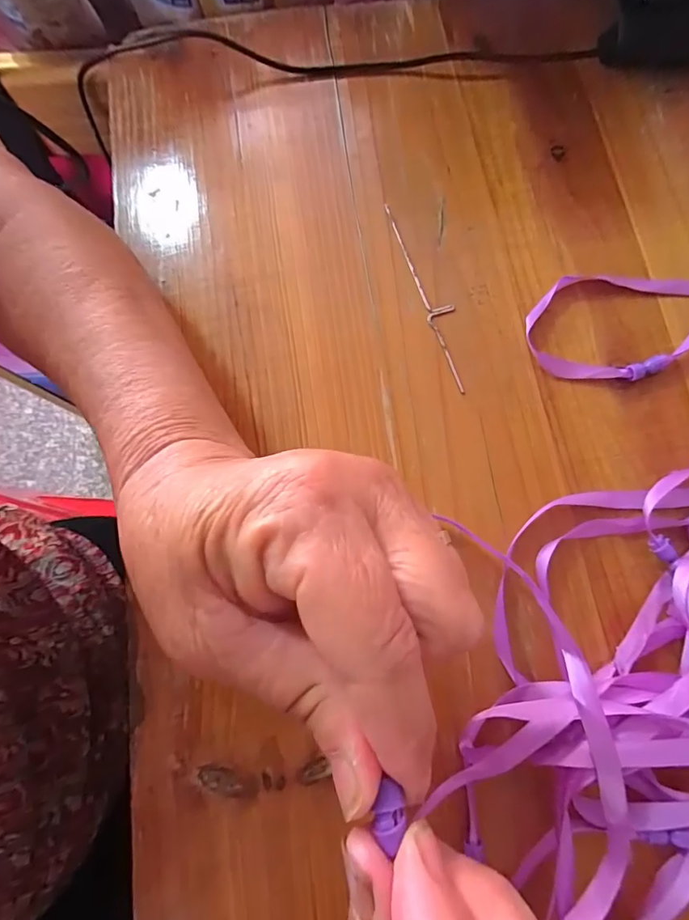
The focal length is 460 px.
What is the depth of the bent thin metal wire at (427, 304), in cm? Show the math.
Opposite edges: (388, 206), (460, 394)
Real span ≈ 11.3 cm
Span in pixels = √((460 - 388)² + (394 - 206)²) = 201 px
Distance from the camera = focal length × real span / span in pixels = 460 × 11.3 / 201 = 25.9 cm
